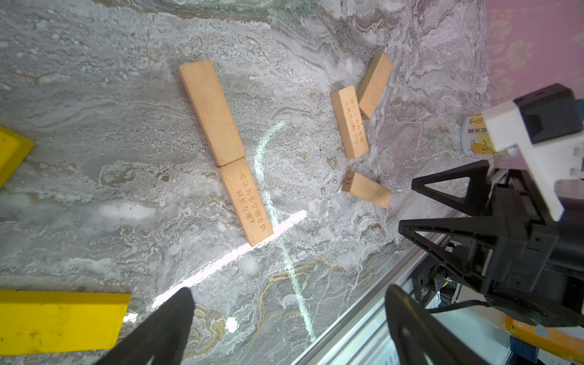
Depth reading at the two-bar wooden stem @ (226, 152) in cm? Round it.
17 centimetres
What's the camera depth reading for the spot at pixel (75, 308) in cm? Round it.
13 centimetres
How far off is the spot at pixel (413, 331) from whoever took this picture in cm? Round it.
7 centimetres
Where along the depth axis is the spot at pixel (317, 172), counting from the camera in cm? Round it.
23 centimetres
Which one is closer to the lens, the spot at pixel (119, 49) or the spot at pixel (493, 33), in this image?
the spot at pixel (119, 49)
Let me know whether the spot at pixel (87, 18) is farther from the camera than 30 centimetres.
no
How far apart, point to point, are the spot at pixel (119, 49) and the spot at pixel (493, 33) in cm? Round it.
65 centimetres
